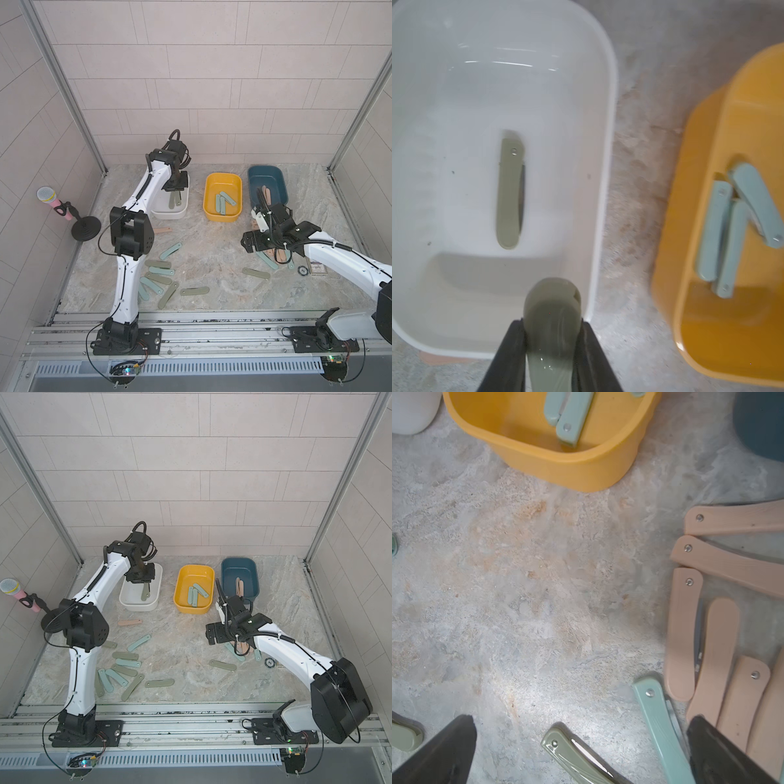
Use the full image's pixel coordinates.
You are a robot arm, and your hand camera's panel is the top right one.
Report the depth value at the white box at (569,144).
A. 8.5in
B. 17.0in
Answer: A.
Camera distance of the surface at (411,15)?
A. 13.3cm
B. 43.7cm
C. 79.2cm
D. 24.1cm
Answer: A.
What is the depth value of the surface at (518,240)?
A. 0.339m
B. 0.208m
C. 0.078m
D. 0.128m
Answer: B.
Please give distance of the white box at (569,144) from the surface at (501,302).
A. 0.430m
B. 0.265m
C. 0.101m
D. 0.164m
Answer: D.
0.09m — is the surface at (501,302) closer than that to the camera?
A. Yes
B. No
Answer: B.
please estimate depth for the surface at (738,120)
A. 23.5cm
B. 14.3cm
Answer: A.
